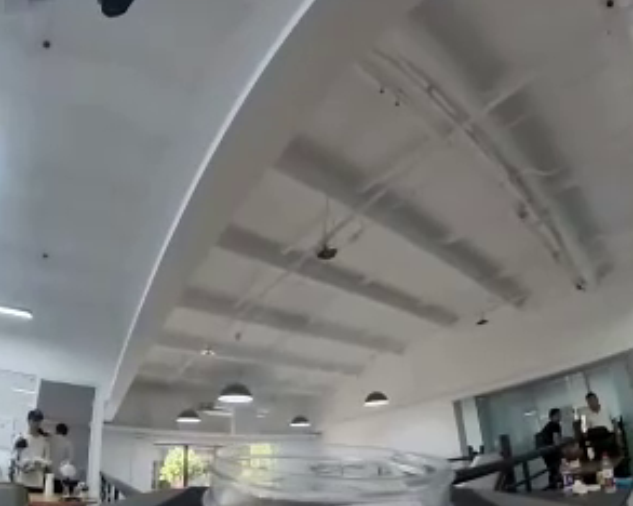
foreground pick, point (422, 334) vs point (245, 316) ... Point (245, 316).
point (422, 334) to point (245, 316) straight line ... 11.9 feet.
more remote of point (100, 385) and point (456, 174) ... Point (100, 385).
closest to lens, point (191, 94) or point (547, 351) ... Point (191, 94).
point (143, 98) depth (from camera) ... 8.0 feet.
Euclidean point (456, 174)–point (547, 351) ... 11.9 feet.
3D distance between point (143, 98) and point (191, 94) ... 1.3 feet.
